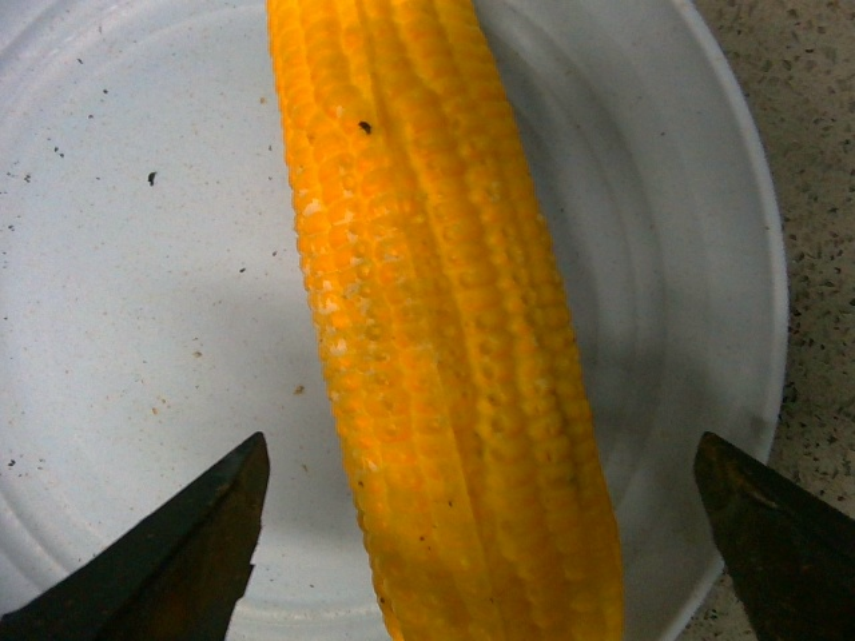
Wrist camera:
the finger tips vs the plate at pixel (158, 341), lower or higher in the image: Lower
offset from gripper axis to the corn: Left 0.5 cm, up 2.6 cm
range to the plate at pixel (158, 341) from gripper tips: 8.7 cm
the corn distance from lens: 8.3 cm
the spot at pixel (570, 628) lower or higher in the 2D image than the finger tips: Lower
